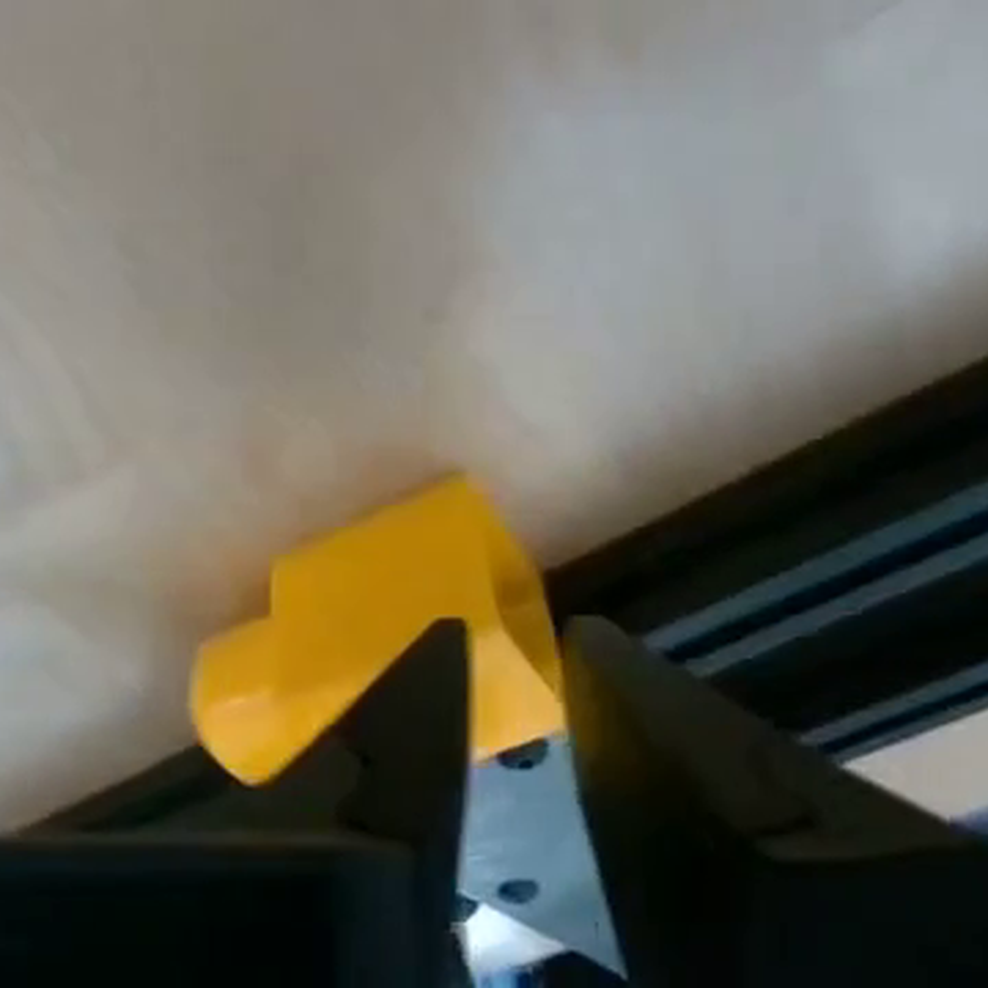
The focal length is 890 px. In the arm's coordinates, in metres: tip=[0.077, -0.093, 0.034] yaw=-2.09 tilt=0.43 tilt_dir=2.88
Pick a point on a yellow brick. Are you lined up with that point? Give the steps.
Yellow brick: pixel (371, 638)
Spot straight below the gripper: (479, 502)
Offset right in the image ≈ -0.017 m
Offset up in the image ≈ -0.012 m
Image right, in the arm's axes = (cos(yaw), sin(yaw)) = (cos(-2.09), sin(-2.09)) = (-0.496, -0.868)
Image up, in the arm's axes = (-sin(yaw), cos(yaw)) = (0.868, -0.496)
Move = offset right × image right + offset up × image up = -0.017 × (-0.496, -0.868) + (-0.012) × (0.868, -0.496) = (-0.002, 0.021) m
New position = tip + move = (0.077, -0.093) + (-0.002, 0.021) = (0.075, -0.072) m
Length of the move = √((-0.002)² + 0.021²) = 0.021 m
Lined up (within 0.02 m)? 0.021 ≥ 0.02, so no
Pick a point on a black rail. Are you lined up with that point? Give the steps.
Black rail: pixel (918, 561)
Spot straight below the gripper: (479, 502)
Offset right in the image ≈ 0.066 m
Offset up in the image ≈ -0.012 m
Image right, in the arm's axes = (cos(yaw), sin(yaw)) = (cos(-2.09), sin(-2.09)) = (-0.496, -0.868)
Image up, in the arm's axes = (-sin(yaw), cos(yaw)) = (0.868, -0.496)
Move = offset right × image right + offset up × image up = 0.066 × (-0.496, -0.868) + (-0.012) × (0.868, -0.496) = (-0.043, -0.051) m
New position = tip + move = (0.077, -0.093) + (-0.043, -0.051) = (0.034, -0.144) m
Length of the move = √((-0.043)² + (-0.051)²) = 0.067 m
Lined up (within 0.02 m)? 0.067 ≥ 0.02, so no
